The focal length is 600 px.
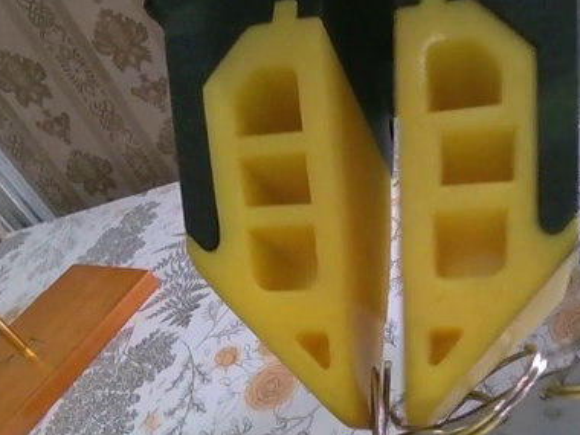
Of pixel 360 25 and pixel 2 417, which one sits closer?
pixel 360 25

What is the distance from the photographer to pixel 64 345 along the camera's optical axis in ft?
1.686

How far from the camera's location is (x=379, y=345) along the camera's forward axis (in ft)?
0.340

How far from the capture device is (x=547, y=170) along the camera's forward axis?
7.8cm

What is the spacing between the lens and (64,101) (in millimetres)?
766

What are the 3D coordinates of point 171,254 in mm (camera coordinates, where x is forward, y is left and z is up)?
(601, 114, -37)

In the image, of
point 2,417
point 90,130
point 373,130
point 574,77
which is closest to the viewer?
point 574,77

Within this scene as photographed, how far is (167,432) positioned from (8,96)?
1.752ft

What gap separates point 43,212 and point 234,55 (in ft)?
2.744

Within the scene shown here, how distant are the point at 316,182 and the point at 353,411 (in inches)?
1.37

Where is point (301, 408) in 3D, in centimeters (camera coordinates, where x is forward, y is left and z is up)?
(37.0, -0.7, -12.0)

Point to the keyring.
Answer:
(527, 379)

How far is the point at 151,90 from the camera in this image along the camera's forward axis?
736mm

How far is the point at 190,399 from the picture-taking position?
42.1cm

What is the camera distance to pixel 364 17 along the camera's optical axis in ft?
0.380

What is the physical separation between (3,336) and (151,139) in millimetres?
331

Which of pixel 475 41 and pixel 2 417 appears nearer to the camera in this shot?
pixel 475 41

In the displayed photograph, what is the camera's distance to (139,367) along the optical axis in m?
0.475
